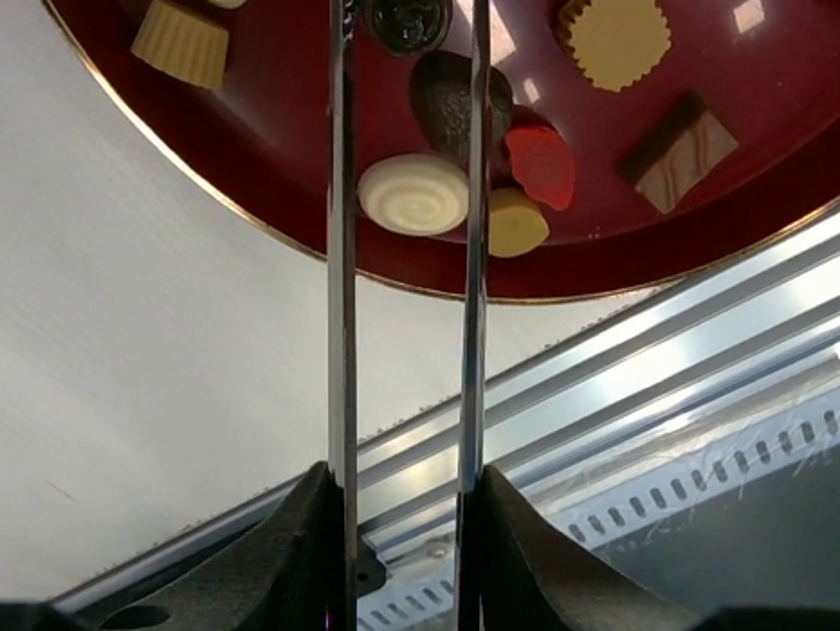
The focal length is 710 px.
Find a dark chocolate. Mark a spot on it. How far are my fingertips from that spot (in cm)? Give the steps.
Where the fingertips would meet: at (404, 478), depth: about 14.9 cm
Dark chocolate: at (408, 4), depth: about 19.6 cm
Ahead = object depth - fingertip depth = 19.6 - 14.9 = 4.7 cm
Right of the fingertips: about 0.0 cm
Down from the fingertips: about -12.6 cm
Straight-line distance = sqrt(ahead^2 + right^2 + down^2) = sqrt(4.7^2 + 0.0^2 + (-12.6)^2) = 13.4 cm
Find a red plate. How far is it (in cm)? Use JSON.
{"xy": [821, 94], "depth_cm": 23.4}
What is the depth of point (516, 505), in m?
0.117
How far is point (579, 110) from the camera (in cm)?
23.1
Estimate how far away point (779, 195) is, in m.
0.244
